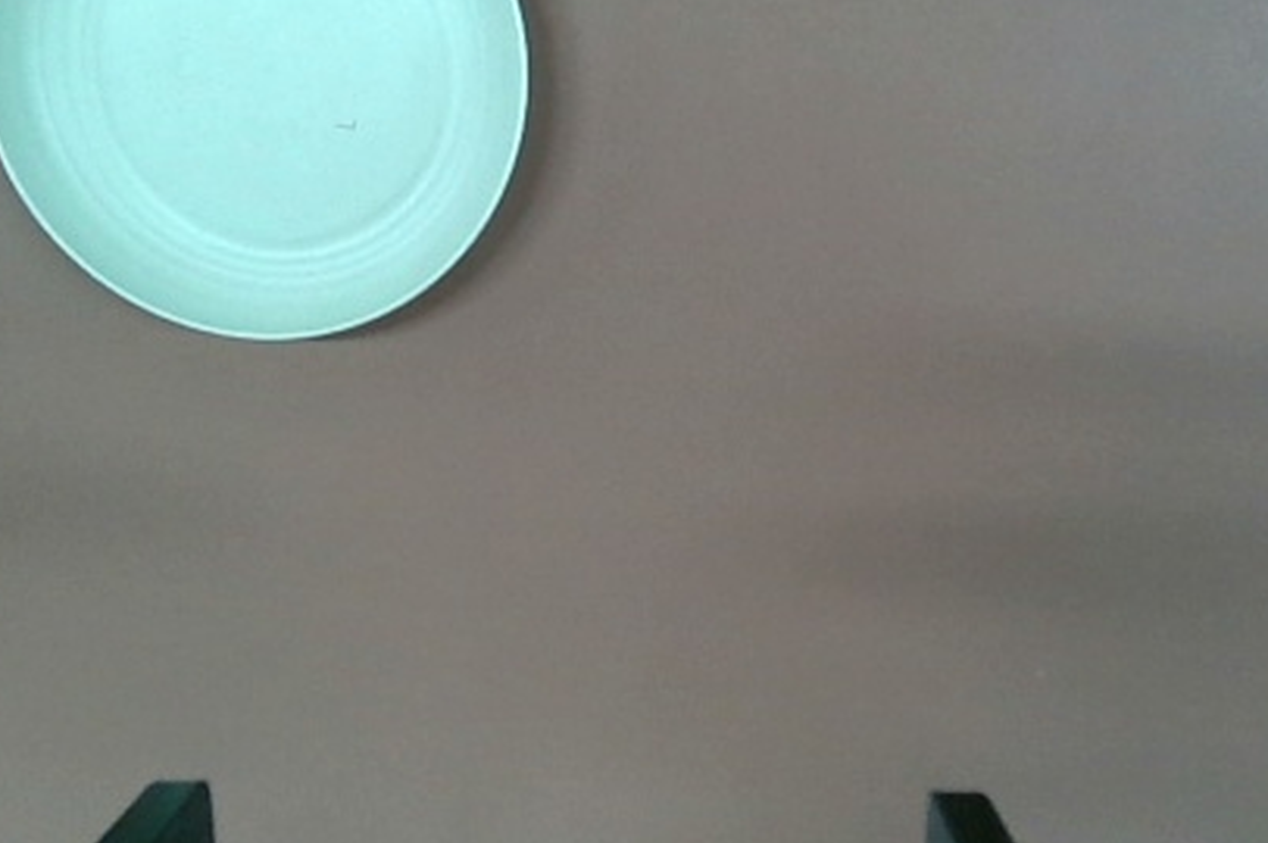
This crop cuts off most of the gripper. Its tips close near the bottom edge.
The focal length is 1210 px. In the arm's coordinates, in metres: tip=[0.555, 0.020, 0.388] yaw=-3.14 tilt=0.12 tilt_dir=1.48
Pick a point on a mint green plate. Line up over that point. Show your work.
Mint green plate: pixel (254, 48)
Where the gripper would land: (636, 307)
Gap right in the image ≈ -0.160 m
Gap up in the image ≈ 0.115 m
Image right, in the arm's axes = (cos(yaw), sin(yaw)) = (cos(-3.14), sin(-3.14)) = (-1.000, -0.002)
Image up, in the arm's axes = (-sin(yaw), cos(yaw)) = (0.002, -1.000)
Move = gap right × image right + gap up × image up = -0.160 × (-1.000, -0.002) + 0.115 × (0.002, -1.000) = (0.160, -0.115) m
Target = tip + move = (0.555, 0.020) + (0.160, -0.115) = (0.715, -0.095) m
Distance to move = √(0.160² + (-0.115)²) = 0.197 m
Lined up before moving (within 0.02 m)? 0.197 ≥ 0.02, so no
